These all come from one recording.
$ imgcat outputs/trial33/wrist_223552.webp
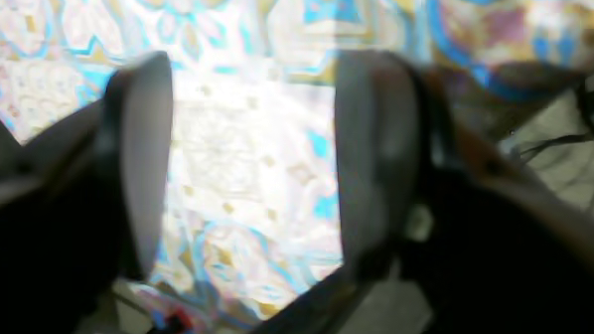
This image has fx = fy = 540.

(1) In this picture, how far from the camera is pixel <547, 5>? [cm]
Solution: 17.9 cm.
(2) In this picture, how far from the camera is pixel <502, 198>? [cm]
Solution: 7.7 cm.
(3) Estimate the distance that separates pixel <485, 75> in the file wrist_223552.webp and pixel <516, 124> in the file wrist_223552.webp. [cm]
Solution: 2.4 cm.
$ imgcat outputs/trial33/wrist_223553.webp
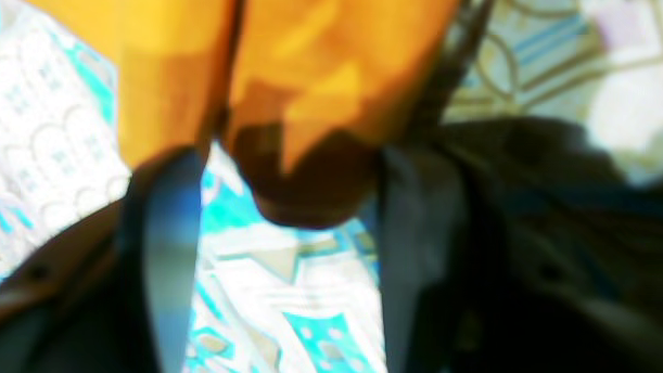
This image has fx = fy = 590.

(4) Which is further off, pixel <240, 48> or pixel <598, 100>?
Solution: Pixel <240, 48>.
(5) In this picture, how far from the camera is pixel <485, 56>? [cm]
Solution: 10.8 cm.
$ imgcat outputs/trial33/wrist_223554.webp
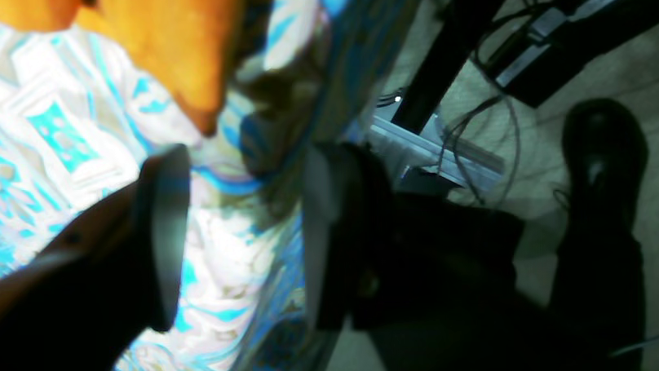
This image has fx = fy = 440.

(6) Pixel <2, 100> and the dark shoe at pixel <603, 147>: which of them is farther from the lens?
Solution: The dark shoe at pixel <603, 147>.
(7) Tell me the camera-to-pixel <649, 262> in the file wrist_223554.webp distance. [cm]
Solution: 99.1 cm.
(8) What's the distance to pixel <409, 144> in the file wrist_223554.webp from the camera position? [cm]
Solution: 87.0 cm.
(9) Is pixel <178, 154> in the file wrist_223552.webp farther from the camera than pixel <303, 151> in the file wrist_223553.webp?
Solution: Yes.
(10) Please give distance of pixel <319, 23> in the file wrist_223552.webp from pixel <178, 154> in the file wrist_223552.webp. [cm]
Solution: 14.1 cm.
